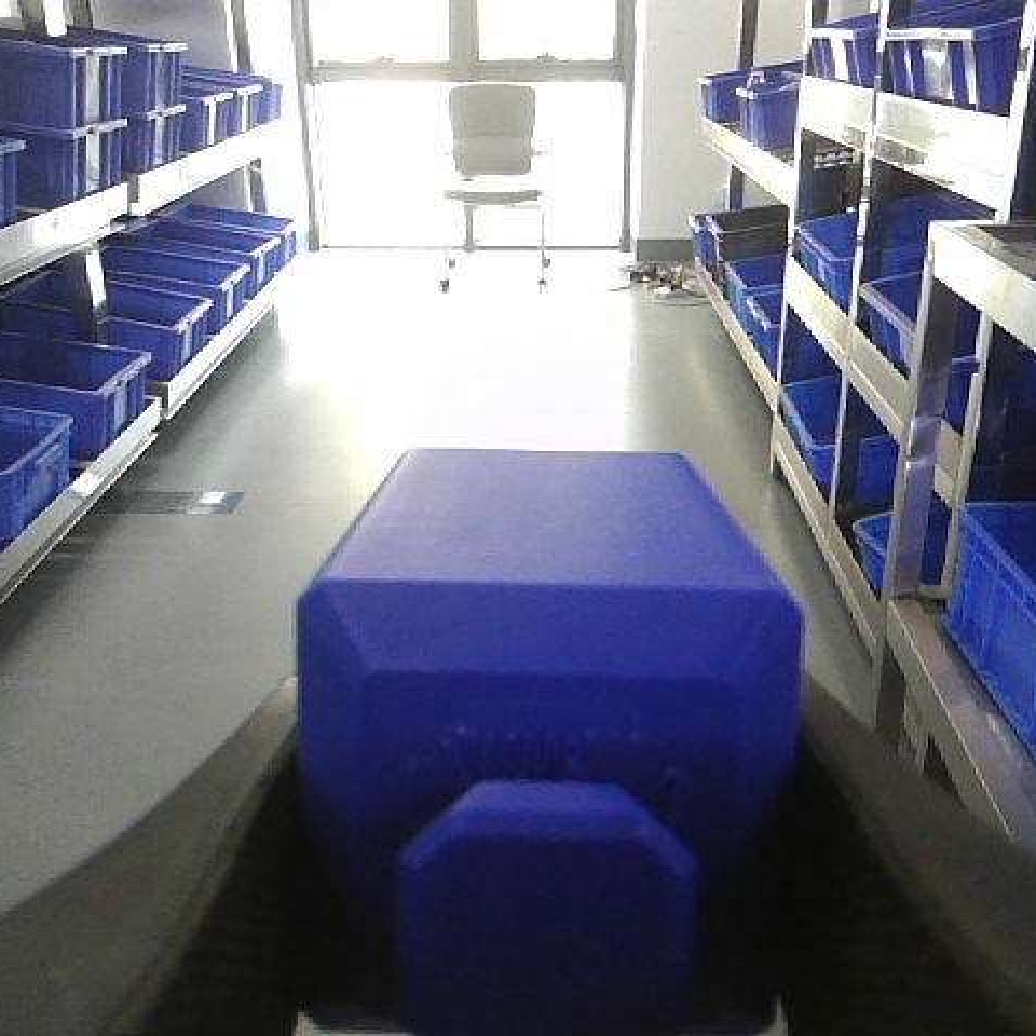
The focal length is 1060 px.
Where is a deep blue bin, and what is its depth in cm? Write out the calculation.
Position in the image: (525, 616)
Edges: (301, 691), (799, 691)
Size in pixels = 799 - 301 = 498 px
True size ≈ 4.5 cm
Depth = focal length × true size / size in pixels = 1060 × 4.5 / 498 = 9.6 cm
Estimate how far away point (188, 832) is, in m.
0.085
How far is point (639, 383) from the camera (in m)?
3.566
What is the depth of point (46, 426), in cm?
214.4
